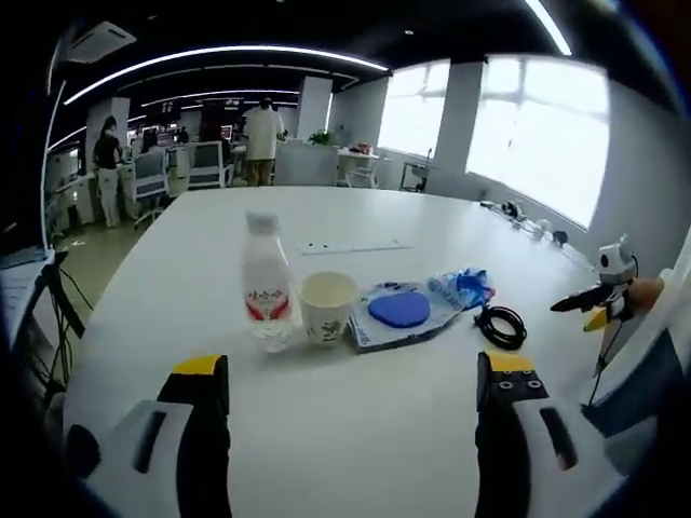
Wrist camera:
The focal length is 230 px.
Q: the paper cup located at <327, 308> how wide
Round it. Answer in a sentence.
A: The real-world width of the paper cup located at <327, 308> is close to 5 cm.
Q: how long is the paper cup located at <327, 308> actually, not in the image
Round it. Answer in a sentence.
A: Taking its longest dimension, the paper cup located at <327, 308> measures about 9 cm.
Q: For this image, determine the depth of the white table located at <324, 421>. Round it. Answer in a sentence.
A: By my estimate, the white table located at <324, 421> is 19 cm from the camera.
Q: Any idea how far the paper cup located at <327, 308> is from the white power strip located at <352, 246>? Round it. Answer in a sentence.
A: A straight line from the paper cup located at <327, 308> to the white power strip located at <352, 246> would be 32 cm long.
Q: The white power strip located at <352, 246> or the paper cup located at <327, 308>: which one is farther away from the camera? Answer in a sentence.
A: Comparing the paper cup located at <327, 308> and the white power strip located at <352, 246>, the more distant object is the white power strip.
